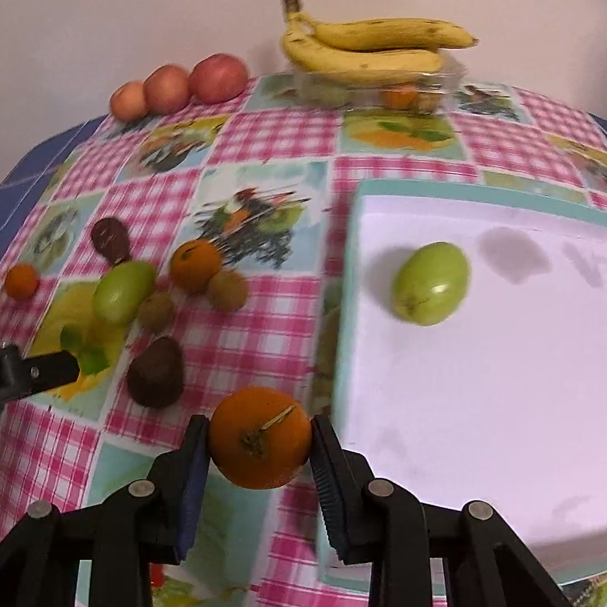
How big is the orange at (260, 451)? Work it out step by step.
True size ~ 3.5 cm
Edge pixels: (260, 386), (260, 490)
Apparent size = 490 - 386 = 104 px
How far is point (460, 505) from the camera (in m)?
0.131
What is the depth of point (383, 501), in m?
0.071
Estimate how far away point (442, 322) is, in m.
0.174
